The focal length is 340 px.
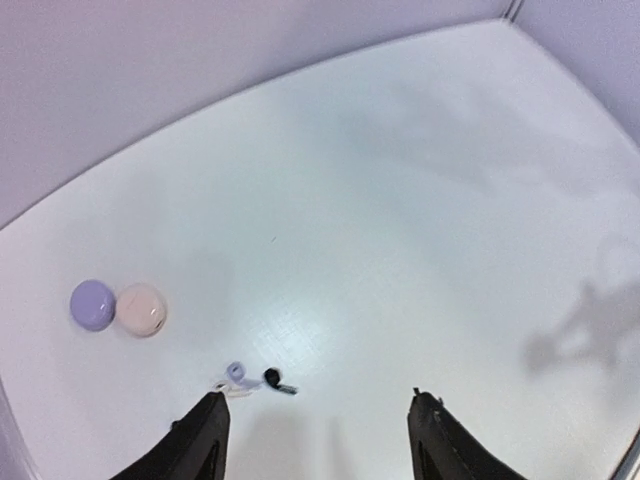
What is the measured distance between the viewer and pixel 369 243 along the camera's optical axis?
342mm

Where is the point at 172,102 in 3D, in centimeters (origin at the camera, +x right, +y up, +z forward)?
(-17.5, 16.1, 36.7)

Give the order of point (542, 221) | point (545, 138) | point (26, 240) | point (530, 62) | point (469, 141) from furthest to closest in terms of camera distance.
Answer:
point (530, 62) > point (545, 138) > point (469, 141) > point (542, 221) > point (26, 240)

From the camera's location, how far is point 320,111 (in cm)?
41.2

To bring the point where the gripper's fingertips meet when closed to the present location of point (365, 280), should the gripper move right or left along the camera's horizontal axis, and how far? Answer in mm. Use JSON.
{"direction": "right", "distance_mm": 47}

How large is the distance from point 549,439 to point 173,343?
0.41 m

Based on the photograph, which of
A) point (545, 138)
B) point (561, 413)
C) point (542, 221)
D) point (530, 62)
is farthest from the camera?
point (530, 62)

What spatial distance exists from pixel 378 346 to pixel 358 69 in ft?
1.24

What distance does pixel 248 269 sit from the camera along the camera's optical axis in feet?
1.05

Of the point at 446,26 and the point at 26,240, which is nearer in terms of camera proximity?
the point at 26,240

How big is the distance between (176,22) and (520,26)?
0.81 metres

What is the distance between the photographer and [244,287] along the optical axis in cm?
31.2

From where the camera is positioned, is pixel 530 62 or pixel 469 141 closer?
pixel 469 141

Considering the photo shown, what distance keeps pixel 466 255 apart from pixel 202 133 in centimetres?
33.6

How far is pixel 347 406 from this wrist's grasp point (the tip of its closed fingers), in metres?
0.21

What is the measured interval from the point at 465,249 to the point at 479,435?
0.649 ft

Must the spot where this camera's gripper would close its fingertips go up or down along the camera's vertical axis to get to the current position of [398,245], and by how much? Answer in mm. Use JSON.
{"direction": "up", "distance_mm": 42}

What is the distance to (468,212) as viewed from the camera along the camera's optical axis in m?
0.37

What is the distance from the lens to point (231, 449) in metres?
0.25

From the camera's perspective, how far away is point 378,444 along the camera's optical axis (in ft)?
0.86

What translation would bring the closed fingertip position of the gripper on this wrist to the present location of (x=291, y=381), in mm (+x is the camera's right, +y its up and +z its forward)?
(-23, -76, 188)

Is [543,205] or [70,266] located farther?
[543,205]

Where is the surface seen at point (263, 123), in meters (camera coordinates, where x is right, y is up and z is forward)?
(-0.065, 0.136, 0.396)

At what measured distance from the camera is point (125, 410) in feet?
0.82

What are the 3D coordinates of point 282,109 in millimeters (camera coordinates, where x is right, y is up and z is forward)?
(-43, 159, 408)

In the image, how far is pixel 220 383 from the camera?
0.895 ft

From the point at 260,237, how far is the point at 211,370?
137 mm
